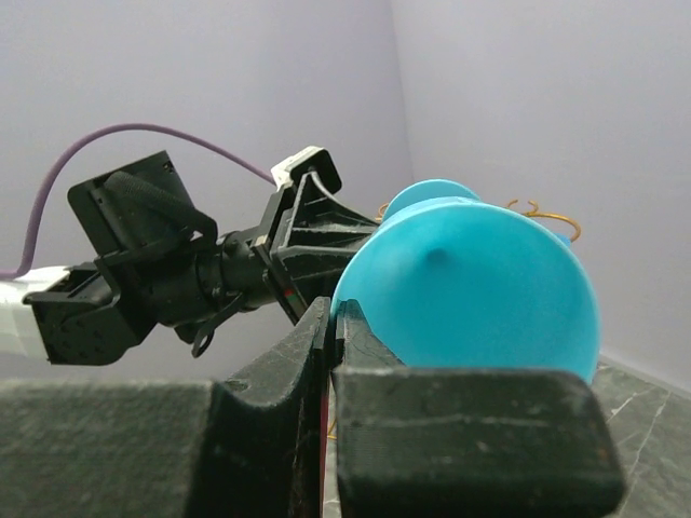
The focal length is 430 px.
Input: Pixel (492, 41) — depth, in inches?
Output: ~26.9 inches
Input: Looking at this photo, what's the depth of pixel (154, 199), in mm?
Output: ~283 millimeters
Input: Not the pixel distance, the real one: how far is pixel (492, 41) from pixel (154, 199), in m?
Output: ~0.621 meters
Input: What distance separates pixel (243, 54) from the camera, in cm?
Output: ~71.0 centimeters
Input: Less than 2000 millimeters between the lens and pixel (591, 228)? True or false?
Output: true
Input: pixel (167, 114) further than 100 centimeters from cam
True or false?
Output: false
